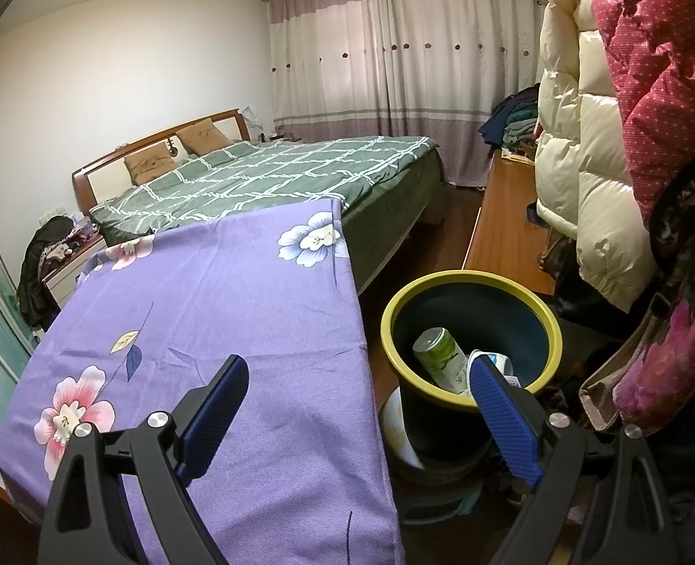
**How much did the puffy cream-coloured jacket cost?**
The photo doesn't show what the jacket cost, so I can't tell.

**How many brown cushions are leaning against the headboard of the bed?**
Two cushions

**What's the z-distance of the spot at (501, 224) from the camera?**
Along the camera's viewing axis, the spot at (501, 224) is 0.80 m out.

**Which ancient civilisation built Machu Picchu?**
The Inca

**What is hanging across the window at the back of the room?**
Curtains

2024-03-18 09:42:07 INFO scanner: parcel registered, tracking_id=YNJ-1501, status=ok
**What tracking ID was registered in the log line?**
YNJ-1501

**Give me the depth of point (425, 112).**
From the lens, point (425, 112) is about 2.47 m away.

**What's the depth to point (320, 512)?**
The range from the camera to point (320, 512) is 0.15 m.

